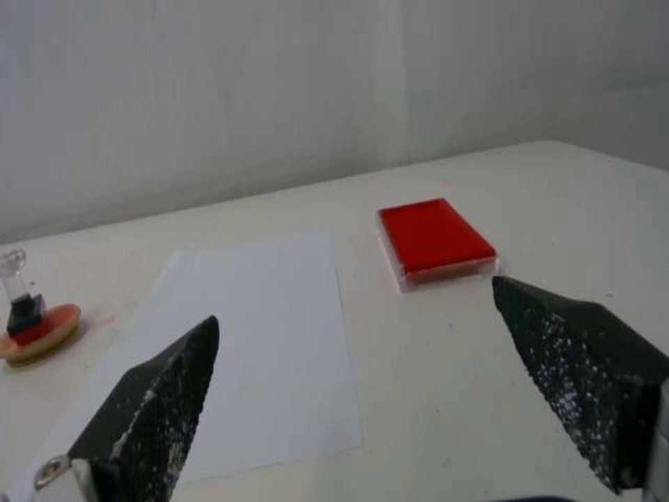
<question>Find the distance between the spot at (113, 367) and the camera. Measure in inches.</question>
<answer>The camera is 10.6 in from the spot at (113, 367).</answer>
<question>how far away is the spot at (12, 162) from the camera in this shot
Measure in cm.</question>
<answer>That's 58.4 cm.</answer>
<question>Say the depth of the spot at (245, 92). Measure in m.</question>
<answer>Around 0.574 m.</answer>
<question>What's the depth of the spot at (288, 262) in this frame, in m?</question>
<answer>Around 0.374 m.</answer>
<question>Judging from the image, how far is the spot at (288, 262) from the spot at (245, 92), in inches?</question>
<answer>I get 12.2 in.</answer>
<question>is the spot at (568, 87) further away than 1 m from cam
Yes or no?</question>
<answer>No.</answer>
